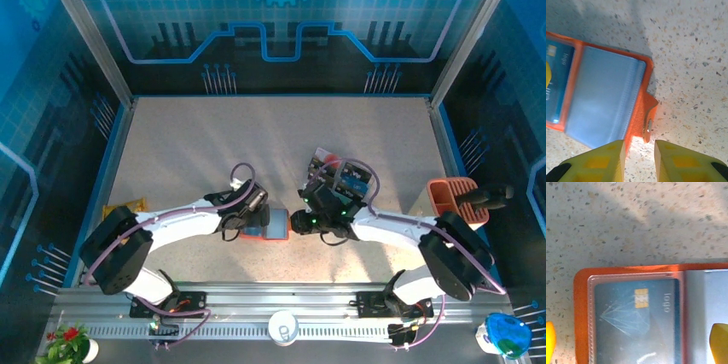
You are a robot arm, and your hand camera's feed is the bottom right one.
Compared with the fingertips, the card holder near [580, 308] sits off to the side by 3.2cm left.
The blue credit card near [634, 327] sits 2.6cm from the gripper's fingertips.
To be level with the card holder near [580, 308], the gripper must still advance 2.4cm.
